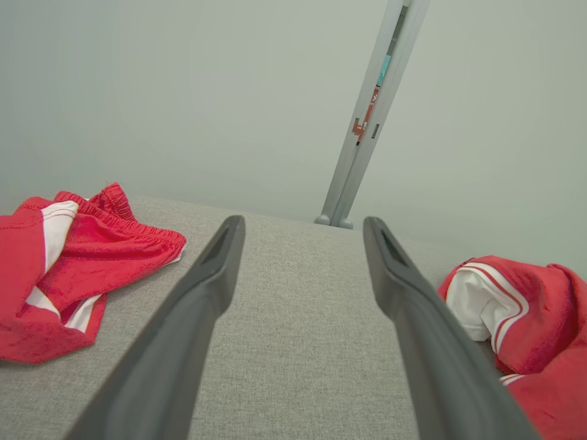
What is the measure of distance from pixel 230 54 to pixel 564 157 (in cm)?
86.2

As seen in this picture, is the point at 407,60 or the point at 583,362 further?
the point at 407,60

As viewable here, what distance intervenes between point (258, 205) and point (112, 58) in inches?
17.13

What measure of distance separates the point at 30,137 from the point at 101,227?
1.885 feet

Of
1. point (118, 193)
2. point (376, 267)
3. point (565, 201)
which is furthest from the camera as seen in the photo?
point (565, 201)

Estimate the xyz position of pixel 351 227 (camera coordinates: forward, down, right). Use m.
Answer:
(0.806, 0.020, 0.157)

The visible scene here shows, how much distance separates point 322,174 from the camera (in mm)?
725

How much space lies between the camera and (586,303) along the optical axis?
0.741 ft

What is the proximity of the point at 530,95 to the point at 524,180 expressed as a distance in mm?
223

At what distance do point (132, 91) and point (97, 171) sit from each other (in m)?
0.21

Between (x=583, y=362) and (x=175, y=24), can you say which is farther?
(x=175, y=24)

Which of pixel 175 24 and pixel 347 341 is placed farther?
pixel 175 24

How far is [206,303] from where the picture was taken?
0.07m

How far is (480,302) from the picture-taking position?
0.29m

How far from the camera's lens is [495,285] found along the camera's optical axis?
275mm

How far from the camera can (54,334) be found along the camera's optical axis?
195 millimetres

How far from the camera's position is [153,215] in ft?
1.26

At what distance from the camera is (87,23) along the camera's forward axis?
0.54m

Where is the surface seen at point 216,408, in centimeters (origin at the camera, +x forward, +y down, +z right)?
(20.2, 12.8, -5.2)

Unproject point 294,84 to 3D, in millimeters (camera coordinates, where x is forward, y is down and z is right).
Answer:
(618, -288, 2)

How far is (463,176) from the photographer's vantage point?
753 mm

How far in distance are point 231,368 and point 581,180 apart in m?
1.02

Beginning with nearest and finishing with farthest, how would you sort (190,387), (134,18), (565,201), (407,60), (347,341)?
(190,387)
(347,341)
(134,18)
(407,60)
(565,201)
